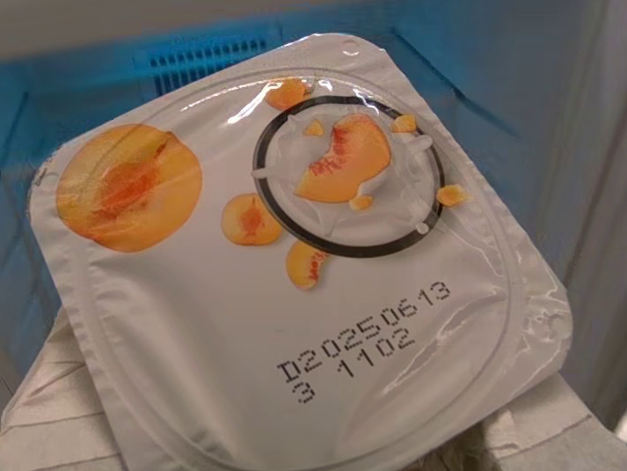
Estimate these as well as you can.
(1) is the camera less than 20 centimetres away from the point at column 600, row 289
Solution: no
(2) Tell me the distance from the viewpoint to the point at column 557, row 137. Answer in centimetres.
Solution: Depth: 29.6 centimetres.
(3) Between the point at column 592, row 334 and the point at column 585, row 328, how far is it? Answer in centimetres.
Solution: About 0.5 centimetres.
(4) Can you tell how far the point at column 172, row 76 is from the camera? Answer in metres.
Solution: 0.437 metres.
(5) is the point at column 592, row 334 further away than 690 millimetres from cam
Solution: no
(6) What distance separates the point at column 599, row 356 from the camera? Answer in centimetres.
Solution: Roughly 30.7 centimetres from the viewpoint.
